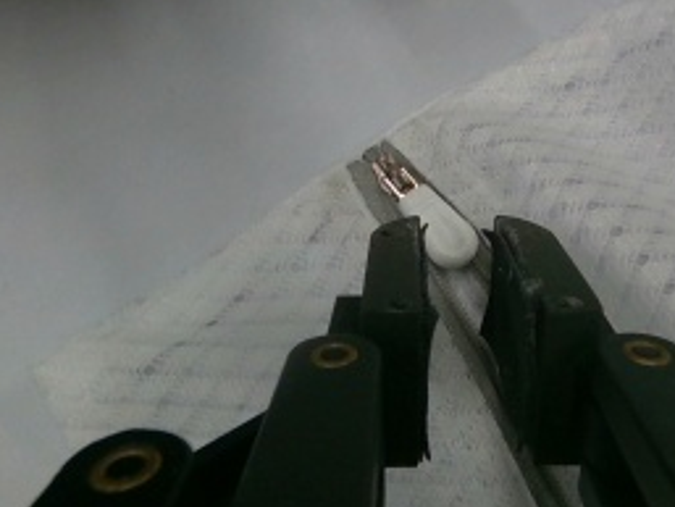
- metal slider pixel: (x=395, y=177)
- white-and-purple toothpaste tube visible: false
